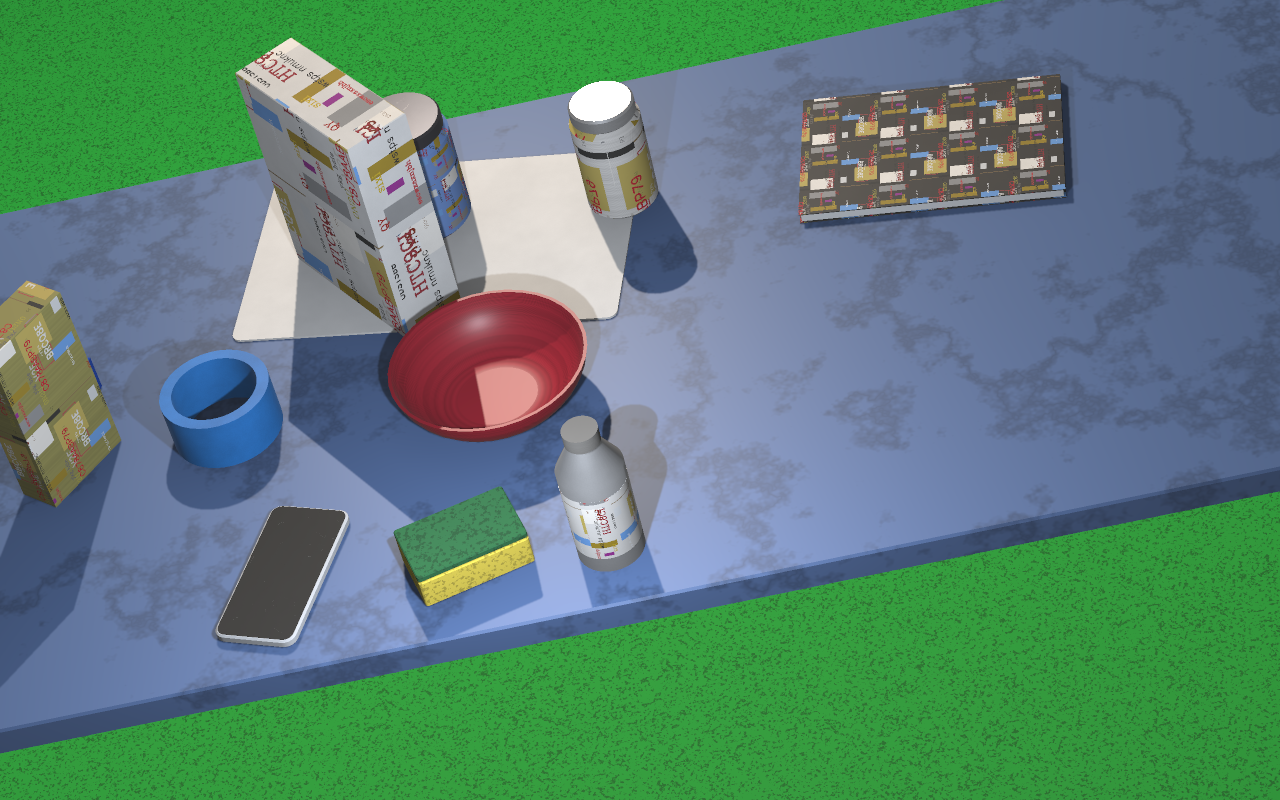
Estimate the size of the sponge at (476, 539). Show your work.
Real size ≈ 9.8 cm
Opposite edges: (408, 569), (520, 521)
Size in the image = √((520 − 408)² + (569 − 521)²) = 122 px
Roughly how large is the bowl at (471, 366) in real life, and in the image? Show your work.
Real size ≈ 16.7 cm
Opposite edges: (389, 366), (583, 366)
Size in the image = 583 − 389 = 194 px
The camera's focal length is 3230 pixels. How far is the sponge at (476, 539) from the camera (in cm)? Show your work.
Depth = focal length × real size ÷ size in the image = 3230 × 9.8 ÷ 122 = 259.5 cm
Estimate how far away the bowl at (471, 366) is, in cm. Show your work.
Depth = focal length × real size ÷ size in the image = 3230 × 16.7 ÷ 194 = 278.0 cm
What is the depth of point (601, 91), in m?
2.860
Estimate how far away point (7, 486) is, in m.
2.807
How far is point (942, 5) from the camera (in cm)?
453.8
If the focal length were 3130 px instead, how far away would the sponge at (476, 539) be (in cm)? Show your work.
Depth = focal length × real size ÷ size in the image = 3130 × 9.8 ÷ 122 = 251.4 cm
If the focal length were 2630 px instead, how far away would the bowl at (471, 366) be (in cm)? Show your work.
Depth = focal length × real size ÷ size in the image = 2630 × 16.7 ÷ 194 = 226.4 cm
